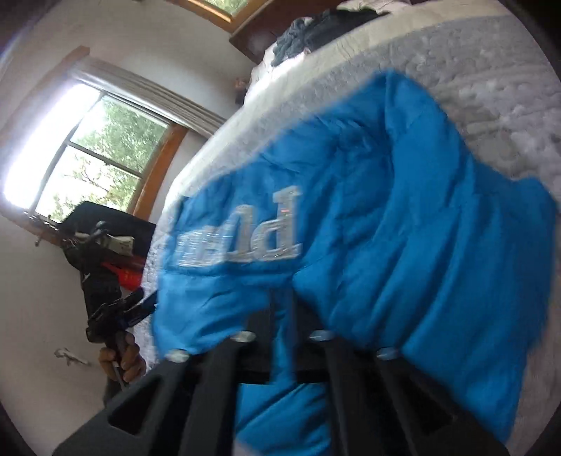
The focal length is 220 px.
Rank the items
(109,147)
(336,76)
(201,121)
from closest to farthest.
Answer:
1. (336,76)
2. (109,147)
3. (201,121)

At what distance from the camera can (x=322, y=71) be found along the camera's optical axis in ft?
0.87

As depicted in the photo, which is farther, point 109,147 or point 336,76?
point 109,147

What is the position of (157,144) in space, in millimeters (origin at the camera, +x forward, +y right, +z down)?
(1733, -1222, -946)

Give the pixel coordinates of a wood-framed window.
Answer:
[94, 158]

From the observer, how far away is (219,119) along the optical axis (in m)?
1.95

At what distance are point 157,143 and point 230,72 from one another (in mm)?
1459

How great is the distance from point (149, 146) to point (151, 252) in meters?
1.59

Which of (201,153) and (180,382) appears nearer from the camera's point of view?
(180,382)

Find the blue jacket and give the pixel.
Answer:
(403,228)

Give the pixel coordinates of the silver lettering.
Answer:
[245, 239]

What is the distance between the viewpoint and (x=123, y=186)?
58.42 inches

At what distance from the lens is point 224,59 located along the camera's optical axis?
6.506 ft

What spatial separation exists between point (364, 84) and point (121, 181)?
6.544 feet

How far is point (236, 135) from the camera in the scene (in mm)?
424

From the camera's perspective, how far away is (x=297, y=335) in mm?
78

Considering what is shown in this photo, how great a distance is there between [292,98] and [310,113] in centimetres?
9.0

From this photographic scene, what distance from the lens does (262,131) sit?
33.1cm

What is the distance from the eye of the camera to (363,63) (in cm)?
19.8

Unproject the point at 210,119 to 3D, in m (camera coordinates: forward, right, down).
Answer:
(1.877, -0.715, -1.226)
